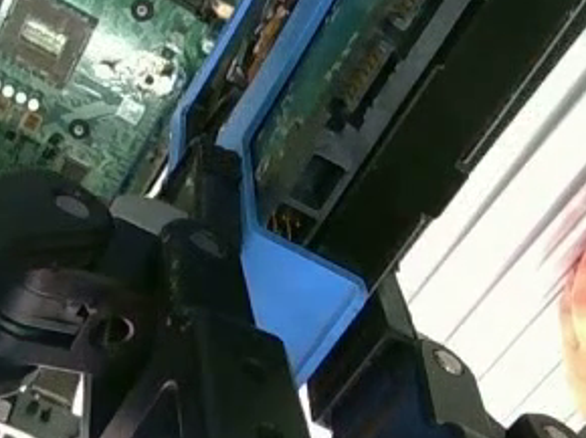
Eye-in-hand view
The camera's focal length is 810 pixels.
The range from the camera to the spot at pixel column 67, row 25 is 41.2 cm.
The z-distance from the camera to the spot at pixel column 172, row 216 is 12.6 cm.
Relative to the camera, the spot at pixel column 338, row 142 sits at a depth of 13.1 cm.
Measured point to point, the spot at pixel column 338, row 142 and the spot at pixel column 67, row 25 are 31.9 cm apart.
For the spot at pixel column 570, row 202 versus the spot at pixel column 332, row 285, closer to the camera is the spot at pixel column 332, row 285.
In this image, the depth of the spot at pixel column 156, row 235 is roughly 11.8 cm.
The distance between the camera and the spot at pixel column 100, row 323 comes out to 11.0 cm.
